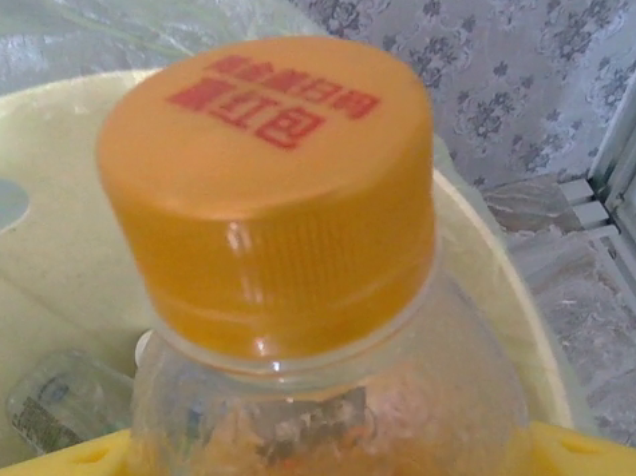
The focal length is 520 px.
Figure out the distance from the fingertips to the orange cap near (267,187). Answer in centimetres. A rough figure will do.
approx. 6 centimetres
